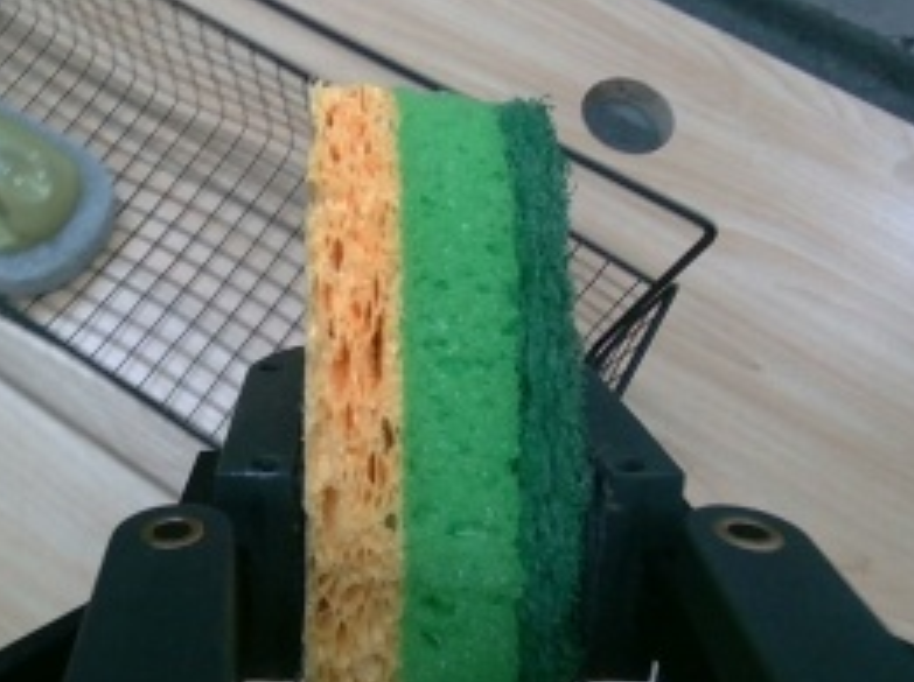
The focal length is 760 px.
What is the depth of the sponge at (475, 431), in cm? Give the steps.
True span ≈ 2.6 cm
Edges: (306, 431), (579, 431)
Span in the image = 579 - 306 = 273 px
Depth = focal length · true span / span in the image = 760 · 2.6 / 273 = 7.2 cm
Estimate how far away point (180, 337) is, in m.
0.344
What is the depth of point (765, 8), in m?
1.280
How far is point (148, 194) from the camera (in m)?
0.371
